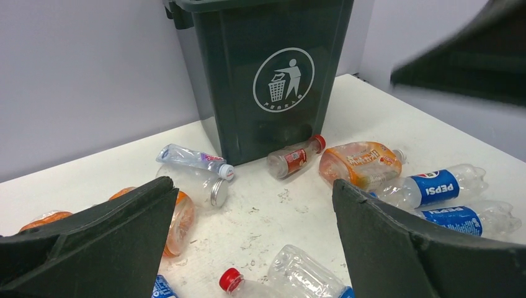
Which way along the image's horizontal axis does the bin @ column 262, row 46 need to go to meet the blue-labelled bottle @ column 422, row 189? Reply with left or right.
right
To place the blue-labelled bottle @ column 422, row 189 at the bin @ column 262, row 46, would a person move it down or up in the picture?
up
